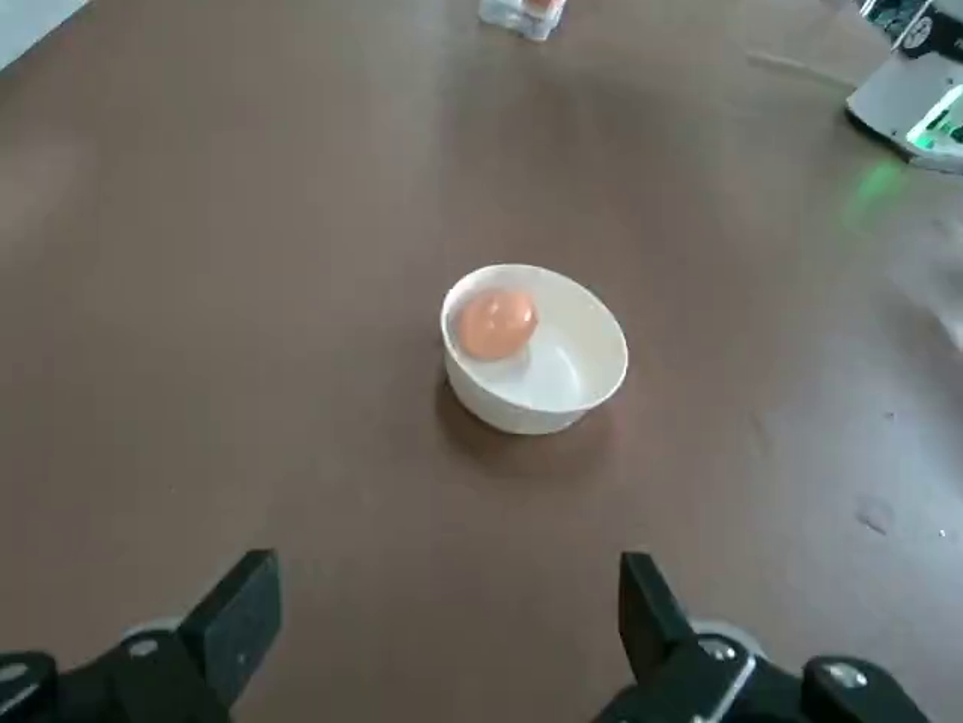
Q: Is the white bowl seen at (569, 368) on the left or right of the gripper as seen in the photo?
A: My answer: right.
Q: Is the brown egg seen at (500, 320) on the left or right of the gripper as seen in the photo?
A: My answer: right.
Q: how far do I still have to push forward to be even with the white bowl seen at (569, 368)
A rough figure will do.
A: Still 25 cm.
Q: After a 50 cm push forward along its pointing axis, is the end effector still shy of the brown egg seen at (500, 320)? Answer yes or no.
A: No.
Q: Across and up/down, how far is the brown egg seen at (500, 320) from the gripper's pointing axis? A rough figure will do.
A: Move 1 cm to the right and 5 cm up.
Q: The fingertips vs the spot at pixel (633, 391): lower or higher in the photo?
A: In the photo, the fingertips appear lower than the spot at pixel (633, 391).
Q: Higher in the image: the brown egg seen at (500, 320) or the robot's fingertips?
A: In the image, the brown egg seen at (500, 320) appears higher than the robot's fingertips.
